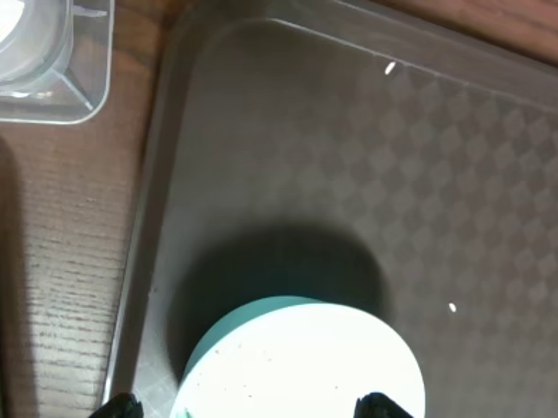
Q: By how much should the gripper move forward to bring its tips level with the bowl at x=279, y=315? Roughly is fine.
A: 11 cm.
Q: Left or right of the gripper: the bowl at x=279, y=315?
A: Right.
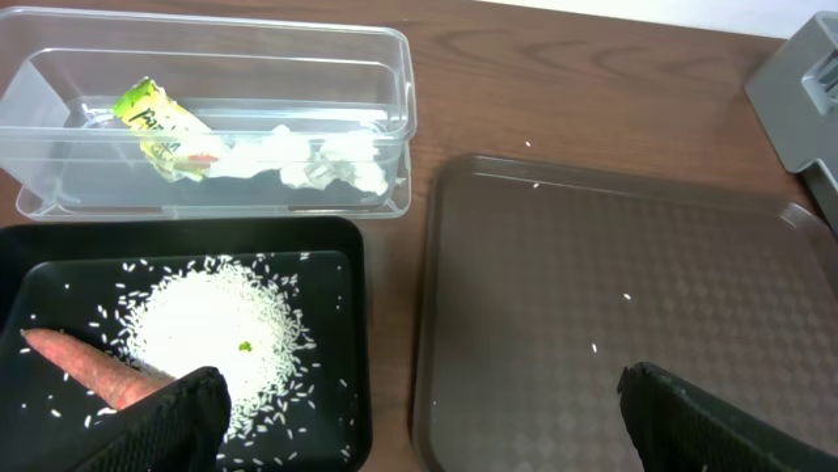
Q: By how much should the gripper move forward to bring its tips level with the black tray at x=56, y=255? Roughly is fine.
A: 22 cm.
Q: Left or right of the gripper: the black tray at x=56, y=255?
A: Left.
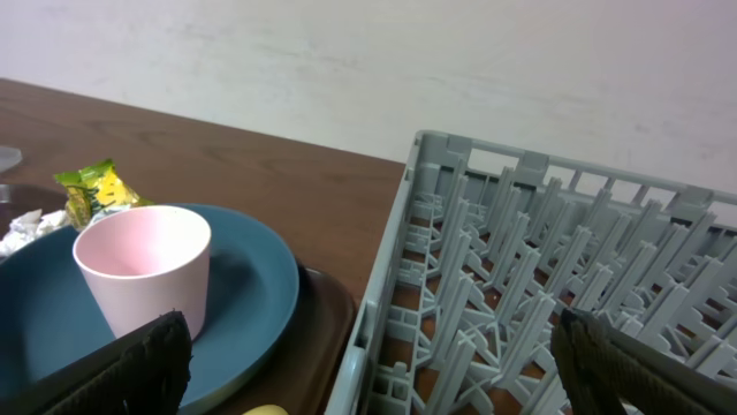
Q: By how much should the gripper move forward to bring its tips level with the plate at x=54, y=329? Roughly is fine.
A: 13 cm.
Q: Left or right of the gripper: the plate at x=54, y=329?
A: Left.
